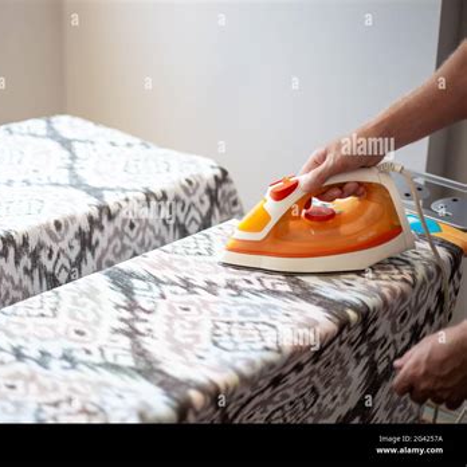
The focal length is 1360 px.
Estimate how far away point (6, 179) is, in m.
2.346
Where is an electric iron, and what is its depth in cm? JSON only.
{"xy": [322, 227], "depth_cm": 196.6}
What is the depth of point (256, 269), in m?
1.953
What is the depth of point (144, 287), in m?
1.896
